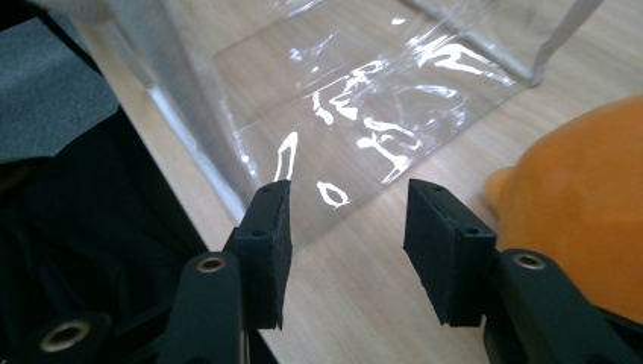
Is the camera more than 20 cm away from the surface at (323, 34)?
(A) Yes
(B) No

(A) Yes

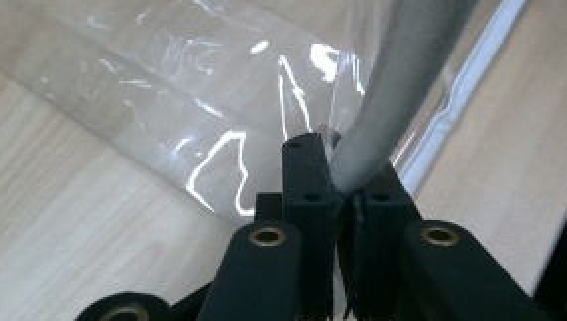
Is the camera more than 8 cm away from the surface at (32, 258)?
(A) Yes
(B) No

(A) Yes

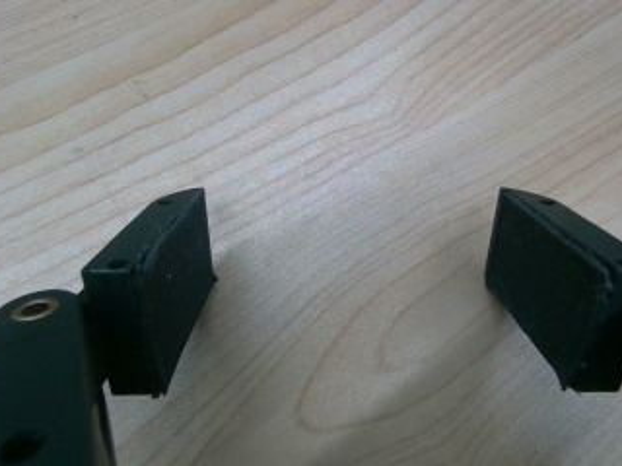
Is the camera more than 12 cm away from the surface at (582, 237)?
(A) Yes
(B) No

(B) No

